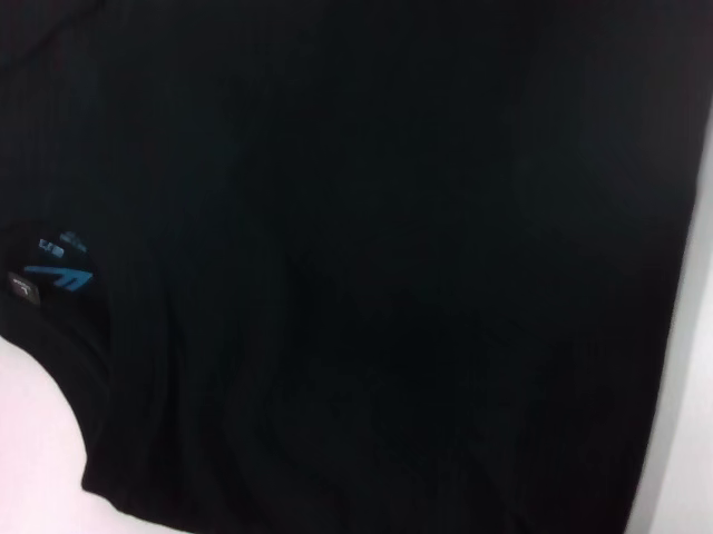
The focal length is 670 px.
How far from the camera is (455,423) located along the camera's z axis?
216 mm

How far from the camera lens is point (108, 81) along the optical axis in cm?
32.0

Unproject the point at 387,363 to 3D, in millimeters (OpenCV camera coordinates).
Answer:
(8, 33, 230)

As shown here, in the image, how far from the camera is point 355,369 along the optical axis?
0.236 m

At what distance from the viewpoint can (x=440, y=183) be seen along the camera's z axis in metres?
0.228

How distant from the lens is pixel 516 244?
8.38 inches

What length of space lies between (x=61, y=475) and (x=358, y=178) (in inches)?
7.39

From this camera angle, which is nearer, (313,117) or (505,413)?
(505,413)

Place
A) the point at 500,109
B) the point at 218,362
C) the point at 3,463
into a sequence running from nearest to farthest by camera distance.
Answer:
the point at 500,109
the point at 218,362
the point at 3,463

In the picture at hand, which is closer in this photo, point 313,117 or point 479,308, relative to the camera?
point 479,308

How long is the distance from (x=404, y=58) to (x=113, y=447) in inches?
7.49

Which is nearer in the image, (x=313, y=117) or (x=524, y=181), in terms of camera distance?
(x=524, y=181)

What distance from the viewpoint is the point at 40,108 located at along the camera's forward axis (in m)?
0.343

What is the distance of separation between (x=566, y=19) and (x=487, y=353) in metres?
0.109

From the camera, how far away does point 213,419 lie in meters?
0.261

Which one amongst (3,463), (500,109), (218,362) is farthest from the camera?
(3,463)

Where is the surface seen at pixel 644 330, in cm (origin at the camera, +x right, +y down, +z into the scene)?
(7.9, 1.8, 19.2)

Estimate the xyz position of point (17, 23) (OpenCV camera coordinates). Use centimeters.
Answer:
(-18.6, -13.1, 36.5)

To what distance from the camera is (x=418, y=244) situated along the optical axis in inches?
9.02

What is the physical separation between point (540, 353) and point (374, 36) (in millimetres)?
130

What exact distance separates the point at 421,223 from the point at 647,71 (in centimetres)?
8.2

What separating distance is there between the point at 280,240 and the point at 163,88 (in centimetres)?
10.0

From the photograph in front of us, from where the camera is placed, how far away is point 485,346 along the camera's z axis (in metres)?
0.214
